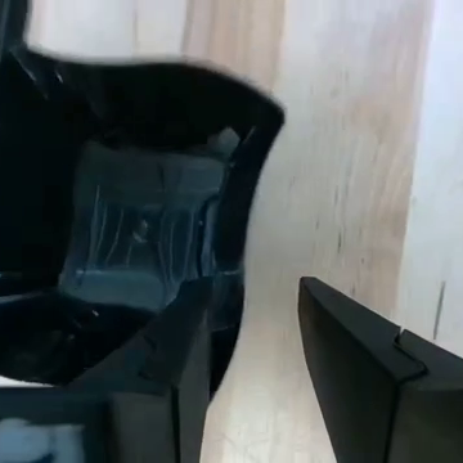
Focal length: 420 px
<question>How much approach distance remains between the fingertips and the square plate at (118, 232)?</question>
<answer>Approximately 1.4 inches.</answer>
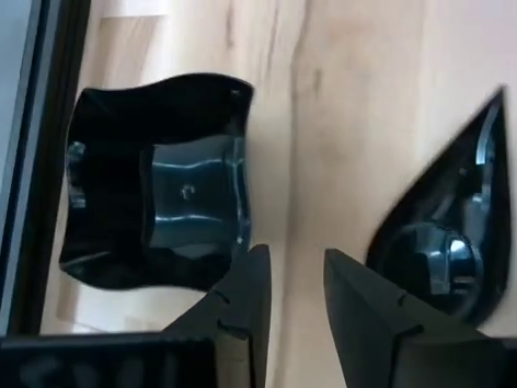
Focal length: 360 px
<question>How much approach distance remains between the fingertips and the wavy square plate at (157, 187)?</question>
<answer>Approximately 2.8 inches.</answer>
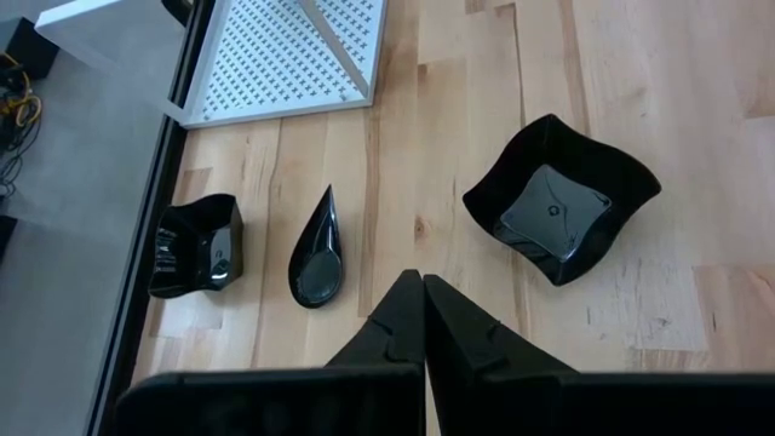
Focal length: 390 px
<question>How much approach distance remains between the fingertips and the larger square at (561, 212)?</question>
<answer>Approximately 6.1 inches.</answer>
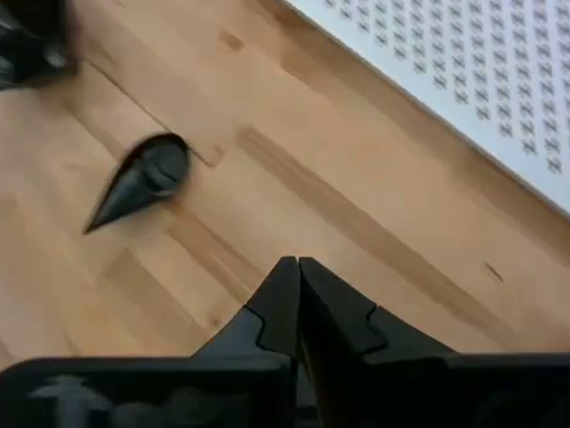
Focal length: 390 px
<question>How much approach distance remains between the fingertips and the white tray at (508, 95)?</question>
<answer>Approximately 5.4 inches.</answer>
